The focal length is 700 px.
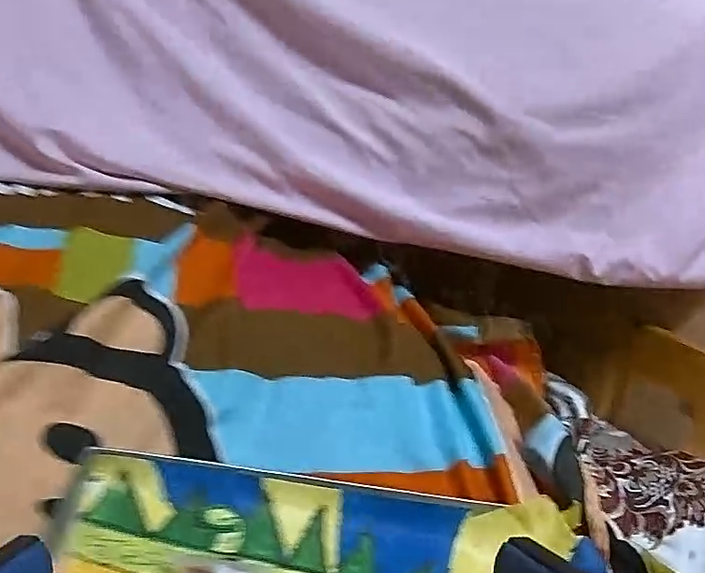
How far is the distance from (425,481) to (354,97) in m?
0.378

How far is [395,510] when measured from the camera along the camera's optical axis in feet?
1.527

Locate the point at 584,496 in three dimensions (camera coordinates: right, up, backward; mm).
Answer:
(197, -168, -536)

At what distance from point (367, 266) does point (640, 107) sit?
1.130 feet

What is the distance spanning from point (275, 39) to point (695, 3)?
18.90 inches

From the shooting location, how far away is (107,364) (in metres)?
0.485

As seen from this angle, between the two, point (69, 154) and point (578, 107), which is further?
point (578, 107)

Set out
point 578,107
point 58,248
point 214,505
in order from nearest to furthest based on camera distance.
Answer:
point 214,505
point 58,248
point 578,107

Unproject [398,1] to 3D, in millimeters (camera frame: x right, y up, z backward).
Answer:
(53, 298, -682)

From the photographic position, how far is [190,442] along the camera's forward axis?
0.483 metres

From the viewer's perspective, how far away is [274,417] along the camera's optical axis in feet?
1.714

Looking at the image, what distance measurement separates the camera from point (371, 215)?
67.9 centimetres

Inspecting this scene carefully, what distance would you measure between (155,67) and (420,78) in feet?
0.876

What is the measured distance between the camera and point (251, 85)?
67.9cm

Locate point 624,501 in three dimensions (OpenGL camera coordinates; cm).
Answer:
(24.3, -18.0, -55.6)

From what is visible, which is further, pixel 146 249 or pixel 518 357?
pixel 518 357

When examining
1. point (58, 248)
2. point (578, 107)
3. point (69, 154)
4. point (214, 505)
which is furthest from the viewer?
point (578, 107)

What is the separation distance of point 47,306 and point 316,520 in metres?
0.254

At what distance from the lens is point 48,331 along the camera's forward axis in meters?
0.463

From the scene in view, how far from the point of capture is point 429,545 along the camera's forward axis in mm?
460

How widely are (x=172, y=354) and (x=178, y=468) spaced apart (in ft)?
0.364

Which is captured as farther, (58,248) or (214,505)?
(58,248)

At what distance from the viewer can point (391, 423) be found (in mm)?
554
